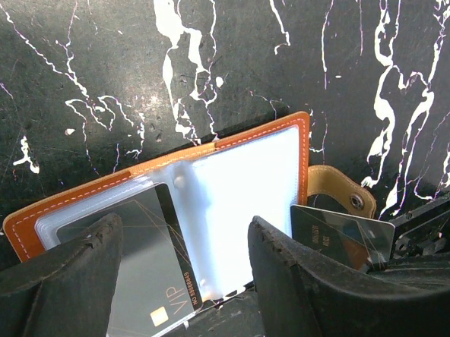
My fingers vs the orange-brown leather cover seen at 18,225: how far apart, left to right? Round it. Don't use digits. three inches to the left
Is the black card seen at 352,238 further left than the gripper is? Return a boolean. false
